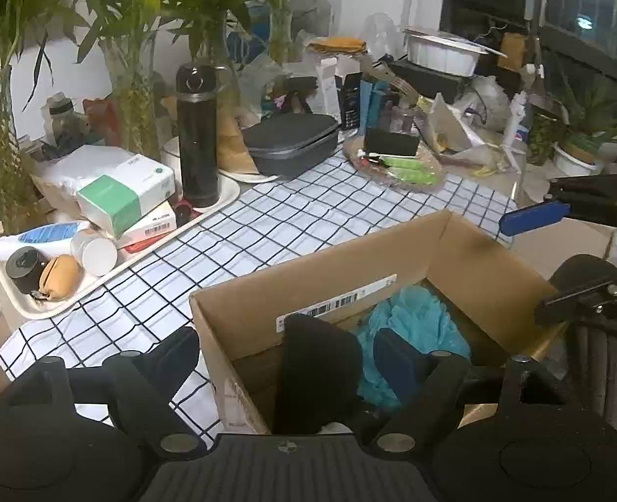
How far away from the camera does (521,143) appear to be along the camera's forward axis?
3.520 ft

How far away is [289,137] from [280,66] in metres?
0.301

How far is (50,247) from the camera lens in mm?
430

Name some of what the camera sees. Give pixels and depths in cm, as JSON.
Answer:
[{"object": "dark grey zipped case", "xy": [290, 143], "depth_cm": 65.5}, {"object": "white tray", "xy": [81, 286], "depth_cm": 42.0}, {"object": "green-and-white carton", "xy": [127, 195], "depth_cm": 46.9}, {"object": "counter", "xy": [290, 227], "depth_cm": 58.1}, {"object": "fluffy teal cloth", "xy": [418, 321], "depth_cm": 31.0}, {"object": "tall black flask", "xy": [197, 133], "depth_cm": 52.9}]

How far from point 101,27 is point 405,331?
61.2 centimetres

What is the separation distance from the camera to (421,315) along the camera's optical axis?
0.314m

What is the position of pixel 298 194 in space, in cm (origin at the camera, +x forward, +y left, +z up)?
(66.2, 1.8, 10.4)

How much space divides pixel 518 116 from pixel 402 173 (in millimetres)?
498

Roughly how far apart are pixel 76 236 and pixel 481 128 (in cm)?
115.7

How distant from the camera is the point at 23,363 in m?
0.322

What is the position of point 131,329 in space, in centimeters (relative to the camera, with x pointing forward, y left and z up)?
(39.4, 21.1, -9.5)

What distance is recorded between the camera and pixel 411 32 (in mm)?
839

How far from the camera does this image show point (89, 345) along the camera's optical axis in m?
0.361

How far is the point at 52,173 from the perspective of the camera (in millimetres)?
500

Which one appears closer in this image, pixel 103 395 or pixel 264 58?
pixel 103 395

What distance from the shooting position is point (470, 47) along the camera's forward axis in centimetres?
79.0

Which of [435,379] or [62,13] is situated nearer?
[435,379]

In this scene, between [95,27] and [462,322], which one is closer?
[462,322]
